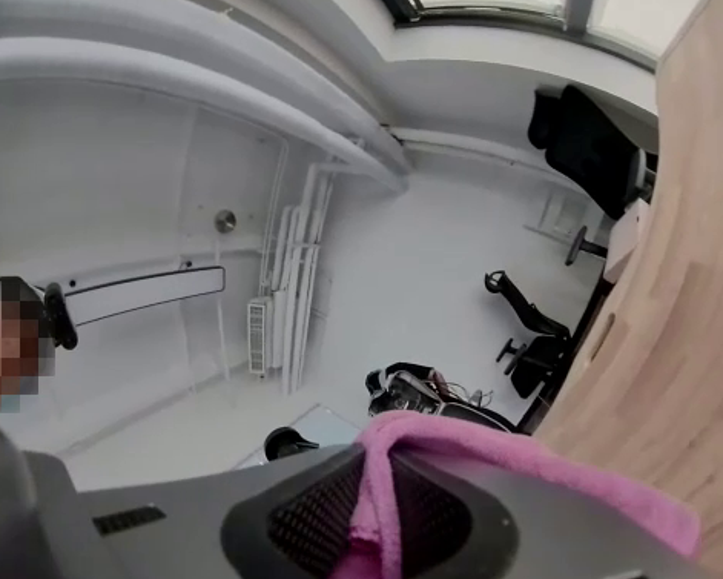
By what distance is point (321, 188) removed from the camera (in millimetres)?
2353

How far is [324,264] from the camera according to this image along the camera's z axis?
290.2 centimetres

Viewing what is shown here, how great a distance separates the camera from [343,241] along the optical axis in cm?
271.4

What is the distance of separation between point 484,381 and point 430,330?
738 millimetres

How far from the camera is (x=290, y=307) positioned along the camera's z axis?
8.463ft

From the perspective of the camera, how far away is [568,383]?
1.249ft

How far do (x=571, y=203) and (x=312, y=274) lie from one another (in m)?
2.579

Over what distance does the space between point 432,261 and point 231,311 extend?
2.328 metres

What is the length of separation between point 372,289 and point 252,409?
2.126 meters

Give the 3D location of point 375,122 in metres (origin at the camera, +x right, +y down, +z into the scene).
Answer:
(0.082, -1.161, 1.476)

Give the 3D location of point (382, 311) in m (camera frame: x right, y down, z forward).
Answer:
(0.235, 0.233, 2.528)

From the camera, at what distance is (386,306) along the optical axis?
98.63 inches

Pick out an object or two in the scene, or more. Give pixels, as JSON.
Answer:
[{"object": "cloth", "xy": [541, 467]}]

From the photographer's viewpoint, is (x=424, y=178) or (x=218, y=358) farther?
(x=218, y=358)

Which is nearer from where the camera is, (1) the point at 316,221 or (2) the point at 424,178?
(2) the point at 424,178

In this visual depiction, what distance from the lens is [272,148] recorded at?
235.0 centimetres

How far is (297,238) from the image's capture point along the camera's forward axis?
2.381m

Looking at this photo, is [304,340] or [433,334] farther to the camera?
[304,340]
